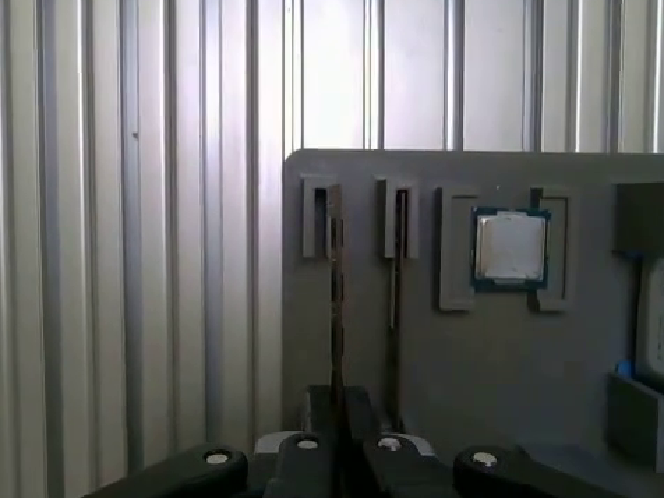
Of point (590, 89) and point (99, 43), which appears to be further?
point (590, 89)

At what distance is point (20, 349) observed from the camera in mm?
261

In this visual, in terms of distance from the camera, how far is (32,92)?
0.830 ft

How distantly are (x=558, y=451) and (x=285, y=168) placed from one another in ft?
0.620

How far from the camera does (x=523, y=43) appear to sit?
0.273 m

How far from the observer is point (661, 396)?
24.5 centimetres

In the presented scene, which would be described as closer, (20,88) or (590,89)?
(20,88)

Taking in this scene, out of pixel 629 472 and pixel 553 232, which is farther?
pixel 629 472

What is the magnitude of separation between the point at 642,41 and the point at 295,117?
175 millimetres

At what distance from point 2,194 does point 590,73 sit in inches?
11.54

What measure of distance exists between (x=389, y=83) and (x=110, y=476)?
0.778ft

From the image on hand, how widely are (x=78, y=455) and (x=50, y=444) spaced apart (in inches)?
0.59

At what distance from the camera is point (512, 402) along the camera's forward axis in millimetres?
277

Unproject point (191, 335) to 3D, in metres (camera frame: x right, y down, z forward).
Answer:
(-0.069, 0.042, 0.268)

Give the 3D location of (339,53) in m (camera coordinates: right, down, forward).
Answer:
(0.003, -0.094, 0.264)

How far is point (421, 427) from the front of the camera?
0.896ft

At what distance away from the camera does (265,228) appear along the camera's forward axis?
0.266m

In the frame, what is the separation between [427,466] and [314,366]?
16.5 centimetres

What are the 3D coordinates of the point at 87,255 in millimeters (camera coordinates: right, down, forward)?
(-119, 3, 261)

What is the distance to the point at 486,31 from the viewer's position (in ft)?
0.881

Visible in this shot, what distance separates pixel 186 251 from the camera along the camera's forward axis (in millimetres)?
264
